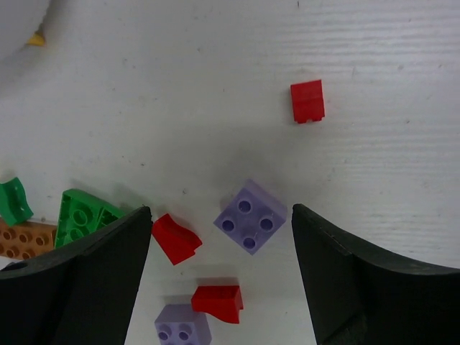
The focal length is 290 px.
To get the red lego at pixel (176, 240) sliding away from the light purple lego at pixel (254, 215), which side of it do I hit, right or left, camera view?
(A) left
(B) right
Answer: (B)
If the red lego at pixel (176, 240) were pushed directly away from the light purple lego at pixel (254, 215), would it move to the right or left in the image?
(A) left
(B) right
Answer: (A)
